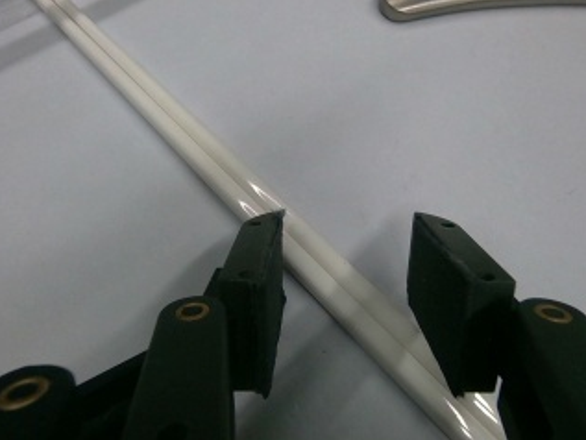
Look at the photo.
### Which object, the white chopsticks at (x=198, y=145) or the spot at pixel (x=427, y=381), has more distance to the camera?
the white chopsticks at (x=198, y=145)

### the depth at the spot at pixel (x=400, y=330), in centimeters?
roughly 10 centimeters

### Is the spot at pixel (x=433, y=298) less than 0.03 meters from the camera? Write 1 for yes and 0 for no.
0

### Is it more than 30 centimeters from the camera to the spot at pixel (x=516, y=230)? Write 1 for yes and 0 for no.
0

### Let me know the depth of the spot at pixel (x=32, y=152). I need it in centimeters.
roughly 13 centimeters

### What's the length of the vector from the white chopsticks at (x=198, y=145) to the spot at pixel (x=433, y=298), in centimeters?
roughly 9 centimeters

